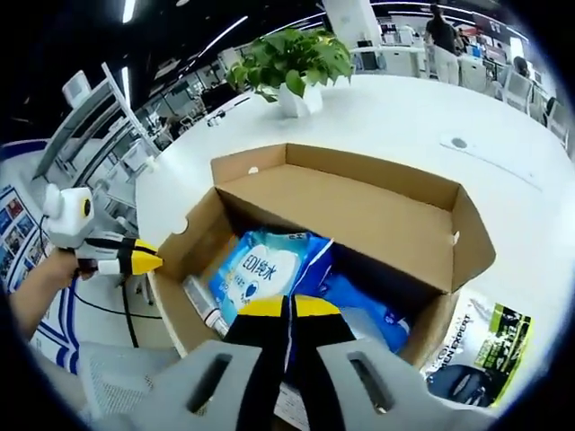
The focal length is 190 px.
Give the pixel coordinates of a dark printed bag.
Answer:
(476, 359)

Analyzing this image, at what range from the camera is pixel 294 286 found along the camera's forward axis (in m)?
0.123

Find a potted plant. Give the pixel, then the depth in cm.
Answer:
[292, 63], 38.2 cm

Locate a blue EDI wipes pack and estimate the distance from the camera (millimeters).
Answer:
(265, 268), 151 millimeters

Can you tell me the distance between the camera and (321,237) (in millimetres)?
144

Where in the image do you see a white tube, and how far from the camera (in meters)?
(202, 303), 0.198 meters

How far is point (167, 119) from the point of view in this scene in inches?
157.57

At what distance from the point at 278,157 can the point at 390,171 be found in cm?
19.4

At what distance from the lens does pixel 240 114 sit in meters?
0.869

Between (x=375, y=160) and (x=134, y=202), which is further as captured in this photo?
(x=134, y=202)

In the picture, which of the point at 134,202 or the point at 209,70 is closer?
the point at 134,202

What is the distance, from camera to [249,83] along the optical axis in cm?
44.2

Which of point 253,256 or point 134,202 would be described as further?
point 134,202

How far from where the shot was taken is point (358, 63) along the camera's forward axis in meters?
3.048

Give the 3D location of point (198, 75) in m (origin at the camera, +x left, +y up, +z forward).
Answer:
(2.910, 4.401, 4.413)

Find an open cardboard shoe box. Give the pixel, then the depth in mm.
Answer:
[359,202], 198 mm

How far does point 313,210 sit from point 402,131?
0.322 meters

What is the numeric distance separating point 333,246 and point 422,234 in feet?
0.282

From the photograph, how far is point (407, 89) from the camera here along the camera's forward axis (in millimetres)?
483

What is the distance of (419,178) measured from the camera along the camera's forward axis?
0.638ft

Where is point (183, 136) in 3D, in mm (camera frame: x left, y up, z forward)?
(793, 578, 1195)

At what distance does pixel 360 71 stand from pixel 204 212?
456.5cm
